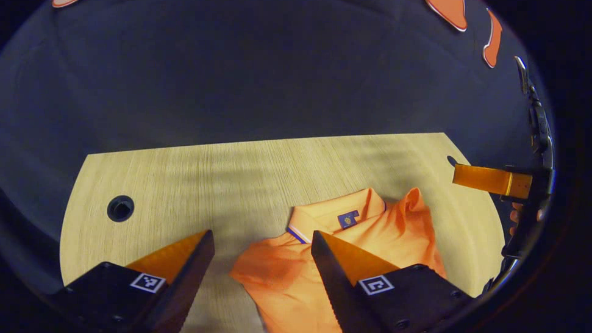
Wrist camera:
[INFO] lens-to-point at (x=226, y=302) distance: 19 cm
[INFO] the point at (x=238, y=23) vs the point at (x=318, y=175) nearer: the point at (x=238, y=23)
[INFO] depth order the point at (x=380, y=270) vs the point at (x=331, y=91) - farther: the point at (x=331, y=91)
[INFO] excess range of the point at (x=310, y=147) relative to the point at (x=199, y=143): 6 cm
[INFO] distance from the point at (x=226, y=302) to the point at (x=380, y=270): 22 cm
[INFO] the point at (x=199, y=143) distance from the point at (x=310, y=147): 23 cm
